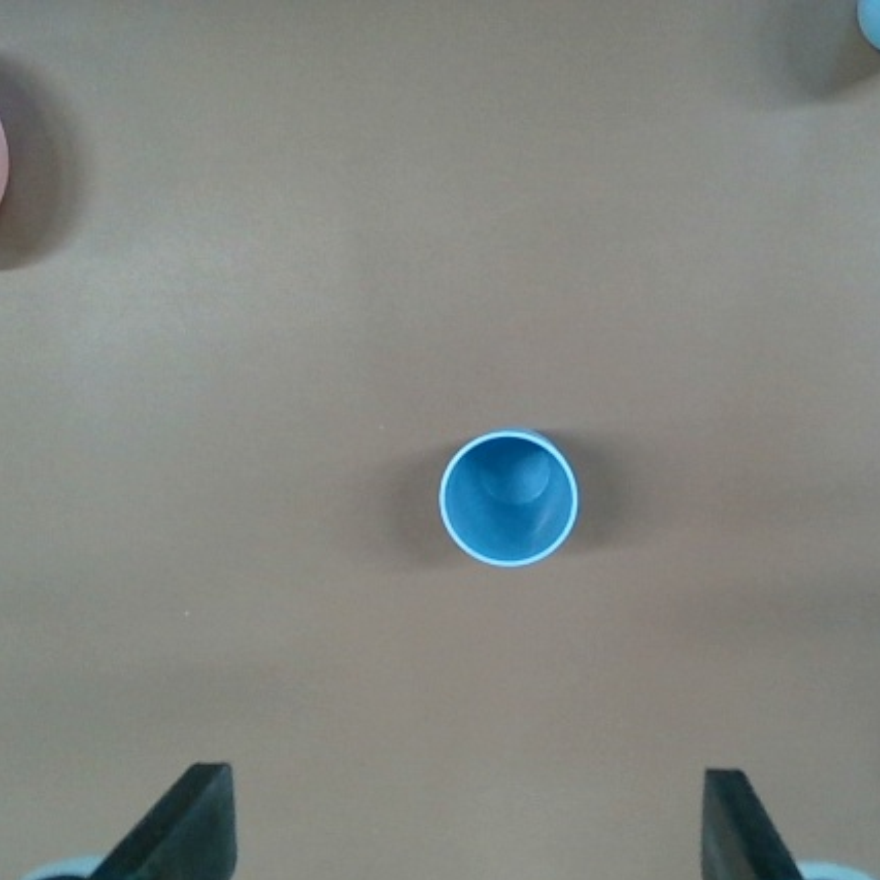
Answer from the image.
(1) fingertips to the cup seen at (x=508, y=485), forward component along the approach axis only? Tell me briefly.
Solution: 39.7 cm ahead.
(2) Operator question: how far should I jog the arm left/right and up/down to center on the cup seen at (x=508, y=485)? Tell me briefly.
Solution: Just 0.0 cm right and 2.3 cm up.
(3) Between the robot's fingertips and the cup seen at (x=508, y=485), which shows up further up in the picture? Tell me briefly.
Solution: In the picture, the cup seen at (x=508, y=485) appears further up.
